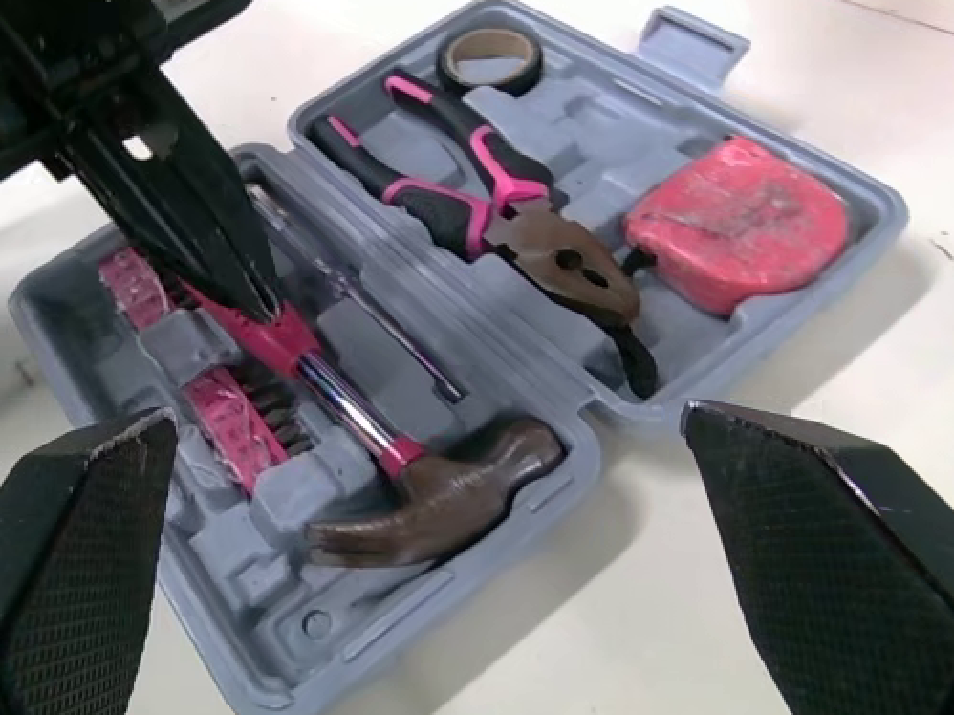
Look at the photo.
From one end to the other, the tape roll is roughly 43 millimetres.
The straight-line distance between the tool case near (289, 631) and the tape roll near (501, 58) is 254 millimetres.
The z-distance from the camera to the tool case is 204 millimetres.
